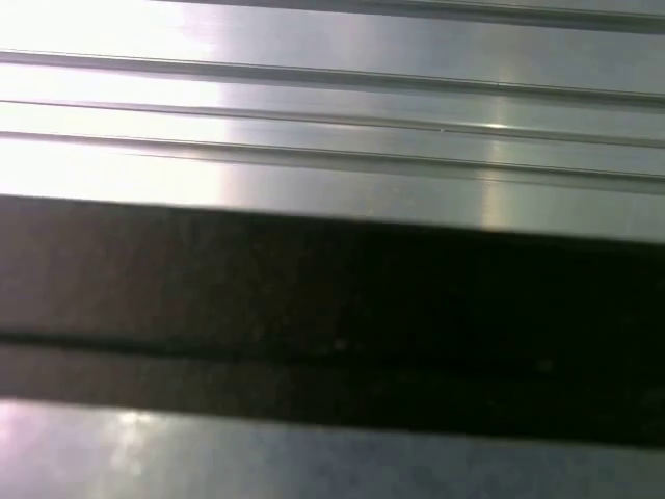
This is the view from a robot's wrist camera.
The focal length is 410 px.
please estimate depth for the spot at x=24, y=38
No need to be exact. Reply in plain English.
That's 0.20 metres.

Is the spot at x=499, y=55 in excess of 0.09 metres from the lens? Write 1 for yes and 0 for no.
1

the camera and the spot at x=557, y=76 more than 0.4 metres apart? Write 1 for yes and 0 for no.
0

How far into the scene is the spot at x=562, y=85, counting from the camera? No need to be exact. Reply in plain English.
About 0.20 metres from the camera.

